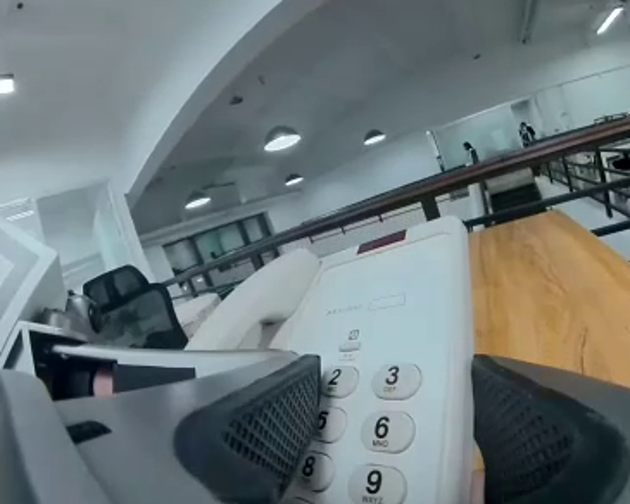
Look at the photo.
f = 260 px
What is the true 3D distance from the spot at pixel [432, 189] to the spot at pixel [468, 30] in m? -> approximately 4.72 m
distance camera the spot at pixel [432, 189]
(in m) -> approximately 0.97 m
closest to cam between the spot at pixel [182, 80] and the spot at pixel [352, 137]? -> the spot at pixel [182, 80]
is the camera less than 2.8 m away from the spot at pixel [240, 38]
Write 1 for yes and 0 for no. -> 1
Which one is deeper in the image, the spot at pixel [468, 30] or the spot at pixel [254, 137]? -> the spot at pixel [254, 137]
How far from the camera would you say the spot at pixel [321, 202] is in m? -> approximately 7.14 m
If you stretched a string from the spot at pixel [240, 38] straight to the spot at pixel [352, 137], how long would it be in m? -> approximately 5.58 m
